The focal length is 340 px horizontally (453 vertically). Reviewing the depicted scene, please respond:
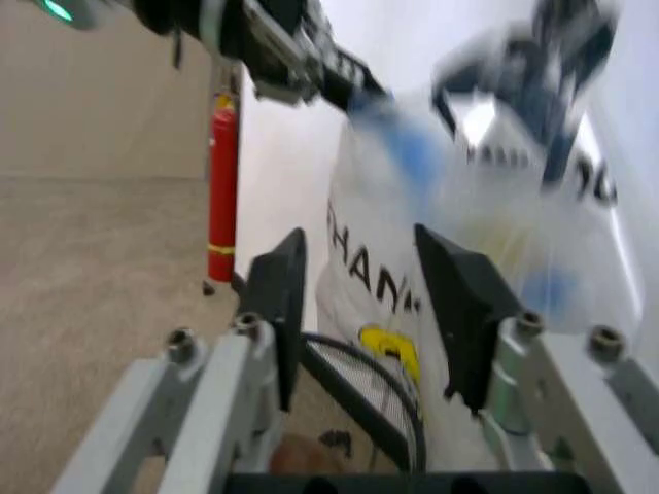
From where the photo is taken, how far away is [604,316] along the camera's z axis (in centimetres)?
34.8

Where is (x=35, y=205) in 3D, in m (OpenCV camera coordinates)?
(-1.237, -0.134, 1.400)

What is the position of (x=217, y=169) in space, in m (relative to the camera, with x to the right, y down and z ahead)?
(-0.346, -0.186, 1.057)

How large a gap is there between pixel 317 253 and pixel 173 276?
602 mm

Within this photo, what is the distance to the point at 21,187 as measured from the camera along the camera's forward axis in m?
1.543

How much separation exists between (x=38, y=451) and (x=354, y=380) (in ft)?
1.827

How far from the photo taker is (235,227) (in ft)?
3.591

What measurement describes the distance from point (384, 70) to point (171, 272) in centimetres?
86.8

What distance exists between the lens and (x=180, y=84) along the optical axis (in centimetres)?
201.0

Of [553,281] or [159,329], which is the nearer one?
[553,281]

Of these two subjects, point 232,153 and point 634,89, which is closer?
point 634,89

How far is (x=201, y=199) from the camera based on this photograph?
6.081 ft

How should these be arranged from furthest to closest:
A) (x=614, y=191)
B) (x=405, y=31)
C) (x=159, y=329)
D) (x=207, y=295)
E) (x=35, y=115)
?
(x=35, y=115) > (x=207, y=295) > (x=159, y=329) > (x=405, y=31) > (x=614, y=191)

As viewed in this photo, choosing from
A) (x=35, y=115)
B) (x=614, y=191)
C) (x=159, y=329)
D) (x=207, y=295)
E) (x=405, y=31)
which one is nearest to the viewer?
(x=614, y=191)

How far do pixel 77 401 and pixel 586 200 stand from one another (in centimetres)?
84.8

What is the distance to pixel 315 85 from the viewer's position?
23.2 cm

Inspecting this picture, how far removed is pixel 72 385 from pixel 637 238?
3.032ft

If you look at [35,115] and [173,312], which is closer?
[173,312]

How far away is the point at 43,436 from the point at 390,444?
609 mm

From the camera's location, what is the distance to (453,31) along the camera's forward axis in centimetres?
49.5

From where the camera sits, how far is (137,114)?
1.911m

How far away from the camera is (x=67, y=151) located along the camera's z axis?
175.9 centimetres

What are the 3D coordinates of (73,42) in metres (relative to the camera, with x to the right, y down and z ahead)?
(-1.282, -0.776, 1.671)
